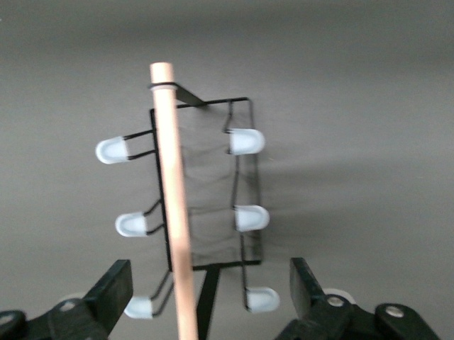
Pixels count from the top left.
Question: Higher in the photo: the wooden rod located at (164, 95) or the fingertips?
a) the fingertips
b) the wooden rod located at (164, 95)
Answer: b

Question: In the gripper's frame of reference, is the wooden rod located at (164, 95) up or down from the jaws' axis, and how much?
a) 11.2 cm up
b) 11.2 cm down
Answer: a

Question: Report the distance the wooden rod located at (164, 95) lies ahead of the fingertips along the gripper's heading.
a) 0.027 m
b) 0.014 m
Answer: a

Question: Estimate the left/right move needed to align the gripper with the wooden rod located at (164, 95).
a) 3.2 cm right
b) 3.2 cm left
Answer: b

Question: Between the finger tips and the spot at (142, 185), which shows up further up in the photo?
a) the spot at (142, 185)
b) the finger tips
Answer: a

